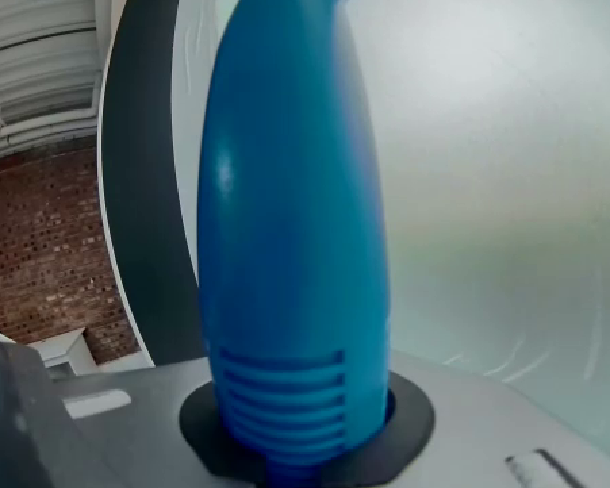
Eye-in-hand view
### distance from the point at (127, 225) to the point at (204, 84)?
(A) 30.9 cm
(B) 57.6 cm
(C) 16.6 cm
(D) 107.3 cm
(C)

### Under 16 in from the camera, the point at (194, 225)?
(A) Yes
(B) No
(A)

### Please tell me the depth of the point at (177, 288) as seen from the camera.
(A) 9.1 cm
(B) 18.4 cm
(B)

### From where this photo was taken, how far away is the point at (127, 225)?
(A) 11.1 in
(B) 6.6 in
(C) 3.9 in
(B)

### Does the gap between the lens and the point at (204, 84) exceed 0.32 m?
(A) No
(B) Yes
(A)

